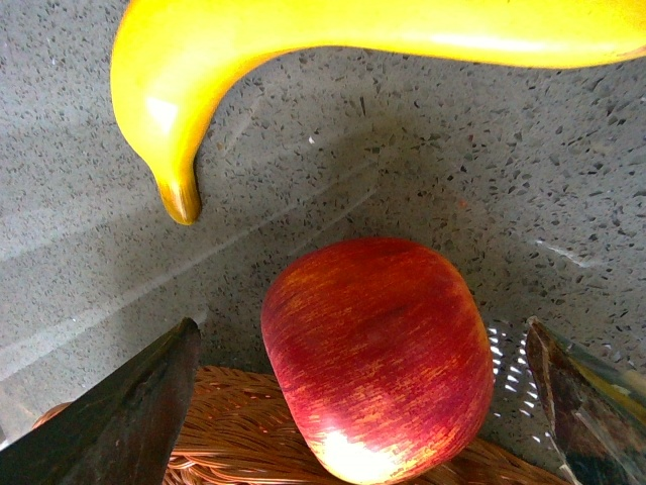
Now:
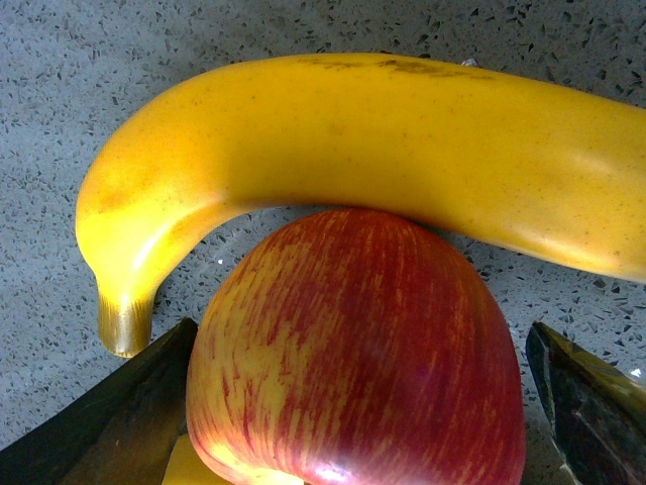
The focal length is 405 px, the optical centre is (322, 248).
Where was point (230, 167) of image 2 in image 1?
out of view
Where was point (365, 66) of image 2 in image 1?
out of view
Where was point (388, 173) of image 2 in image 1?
out of view
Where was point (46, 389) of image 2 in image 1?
[63, 64]
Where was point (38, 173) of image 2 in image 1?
out of view
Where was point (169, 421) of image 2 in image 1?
on the gripper
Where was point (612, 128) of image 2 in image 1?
out of view
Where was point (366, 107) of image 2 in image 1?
out of view
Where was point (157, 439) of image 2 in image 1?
on the gripper
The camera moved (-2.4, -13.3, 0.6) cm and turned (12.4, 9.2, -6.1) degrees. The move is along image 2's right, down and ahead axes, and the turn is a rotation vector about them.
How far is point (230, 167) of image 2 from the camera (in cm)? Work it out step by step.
Same point in image 1: out of view, so can't triangulate
Depth by eye ≈ 10.2 cm
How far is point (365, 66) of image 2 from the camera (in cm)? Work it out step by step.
Same point in image 1: out of view, so can't triangulate
Depth by eye ≈ 9.2 cm
